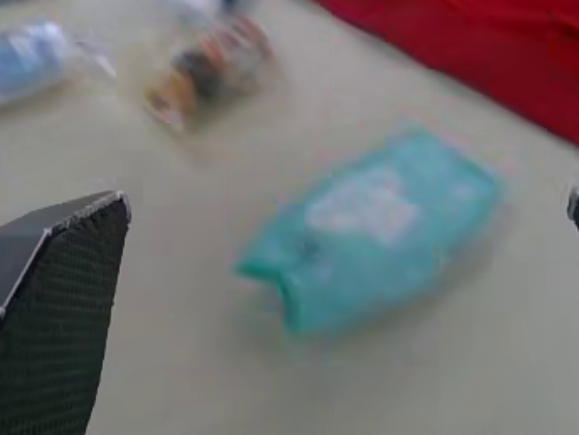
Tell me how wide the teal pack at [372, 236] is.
5.1 cm.
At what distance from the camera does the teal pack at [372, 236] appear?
22.4 cm.
